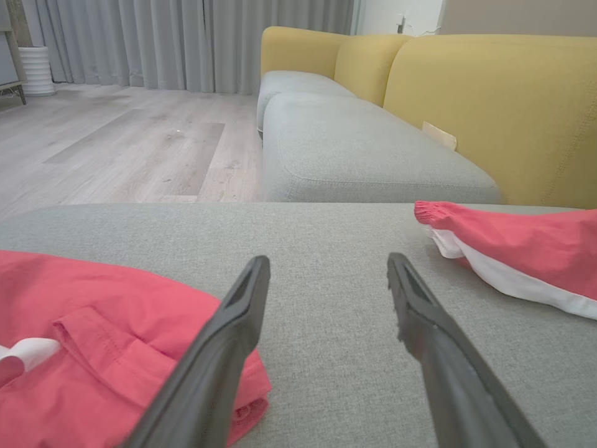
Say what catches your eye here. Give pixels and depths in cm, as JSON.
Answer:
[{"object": "held garment", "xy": [581, 261], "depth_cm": 24.9}]

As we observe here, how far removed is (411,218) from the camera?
40.6 centimetres

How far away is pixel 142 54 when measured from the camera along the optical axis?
322.6 centimetres

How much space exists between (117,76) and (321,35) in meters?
2.180

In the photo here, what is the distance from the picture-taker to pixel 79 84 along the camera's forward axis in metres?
3.202

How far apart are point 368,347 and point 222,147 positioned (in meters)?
1.767

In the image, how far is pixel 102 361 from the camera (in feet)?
0.610

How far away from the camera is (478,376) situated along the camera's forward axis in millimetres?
56

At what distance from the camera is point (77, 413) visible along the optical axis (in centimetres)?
16.5

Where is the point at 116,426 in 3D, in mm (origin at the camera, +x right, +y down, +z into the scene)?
(-97, 108, 161)

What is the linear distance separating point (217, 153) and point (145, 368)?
5.423 feet

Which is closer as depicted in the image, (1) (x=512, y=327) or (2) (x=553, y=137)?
(1) (x=512, y=327)

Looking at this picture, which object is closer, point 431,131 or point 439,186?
point 439,186

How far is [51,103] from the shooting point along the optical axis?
2.447 m

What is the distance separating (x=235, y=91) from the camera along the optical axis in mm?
3548

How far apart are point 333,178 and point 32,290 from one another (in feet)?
1.680

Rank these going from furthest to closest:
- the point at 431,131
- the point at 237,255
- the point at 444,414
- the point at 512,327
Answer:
the point at 431,131 > the point at 237,255 > the point at 512,327 > the point at 444,414

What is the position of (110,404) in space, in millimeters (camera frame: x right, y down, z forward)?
(-105, 100, 170)
